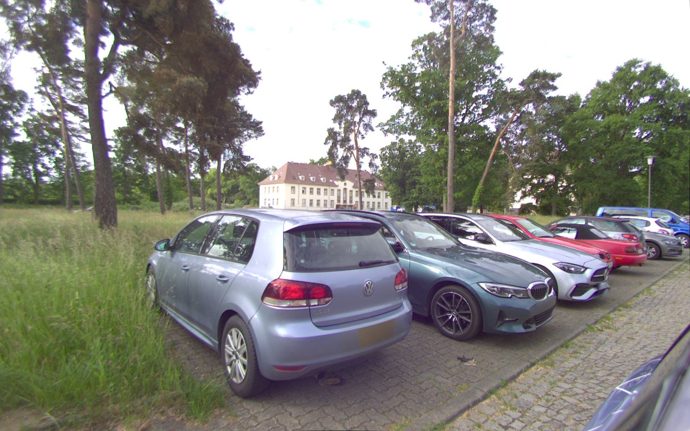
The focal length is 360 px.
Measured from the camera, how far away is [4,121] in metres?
73.3

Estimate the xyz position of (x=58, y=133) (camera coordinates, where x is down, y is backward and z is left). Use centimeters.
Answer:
(-941, -4449, 3519)

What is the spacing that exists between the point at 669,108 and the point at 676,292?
68.3m

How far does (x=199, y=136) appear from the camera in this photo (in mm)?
7751

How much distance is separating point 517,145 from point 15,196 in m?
97.2

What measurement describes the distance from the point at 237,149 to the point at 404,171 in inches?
1544

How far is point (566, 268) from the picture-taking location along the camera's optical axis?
5.91 metres

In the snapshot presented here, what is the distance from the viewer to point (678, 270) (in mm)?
10109

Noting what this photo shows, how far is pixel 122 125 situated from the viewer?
1022 cm

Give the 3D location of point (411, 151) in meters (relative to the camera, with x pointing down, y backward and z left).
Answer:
(-12.18, -75.23, -15.00)

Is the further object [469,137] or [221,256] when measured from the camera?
[469,137]

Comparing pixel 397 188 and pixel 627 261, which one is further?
pixel 397 188

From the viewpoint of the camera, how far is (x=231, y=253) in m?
3.31

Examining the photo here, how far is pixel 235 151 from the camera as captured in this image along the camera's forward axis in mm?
48730

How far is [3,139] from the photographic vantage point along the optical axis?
79.1 m

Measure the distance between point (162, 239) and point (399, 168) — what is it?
7396cm

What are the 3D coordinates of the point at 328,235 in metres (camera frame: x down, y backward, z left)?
(0.19, -3.01, 0.10)

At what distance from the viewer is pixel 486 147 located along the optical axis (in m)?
52.1

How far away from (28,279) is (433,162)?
52065mm

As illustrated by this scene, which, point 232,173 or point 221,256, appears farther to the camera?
point 232,173

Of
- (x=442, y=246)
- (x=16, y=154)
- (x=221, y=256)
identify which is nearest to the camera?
(x=221, y=256)

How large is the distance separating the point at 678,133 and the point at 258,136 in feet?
206

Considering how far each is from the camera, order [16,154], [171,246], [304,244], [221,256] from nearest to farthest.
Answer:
[304,244], [221,256], [171,246], [16,154]
